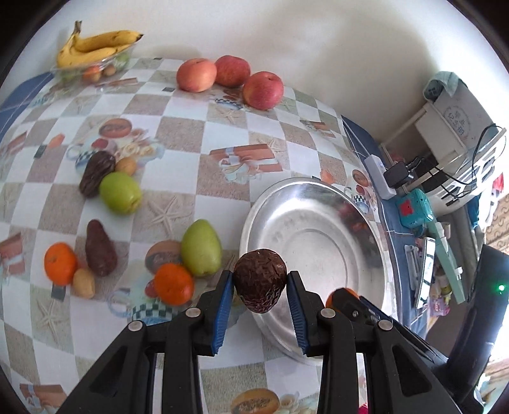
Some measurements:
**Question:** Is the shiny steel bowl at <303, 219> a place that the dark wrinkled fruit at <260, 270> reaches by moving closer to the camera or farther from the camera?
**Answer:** Farther

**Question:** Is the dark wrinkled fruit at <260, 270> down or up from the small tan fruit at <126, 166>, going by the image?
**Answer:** Down

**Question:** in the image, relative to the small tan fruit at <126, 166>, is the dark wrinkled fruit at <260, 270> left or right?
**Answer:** Right

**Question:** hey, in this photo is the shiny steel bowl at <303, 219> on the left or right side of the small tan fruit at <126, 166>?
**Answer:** Right

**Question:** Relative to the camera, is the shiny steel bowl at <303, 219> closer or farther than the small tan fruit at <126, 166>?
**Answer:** Farther

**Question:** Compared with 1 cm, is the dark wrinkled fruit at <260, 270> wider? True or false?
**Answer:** True

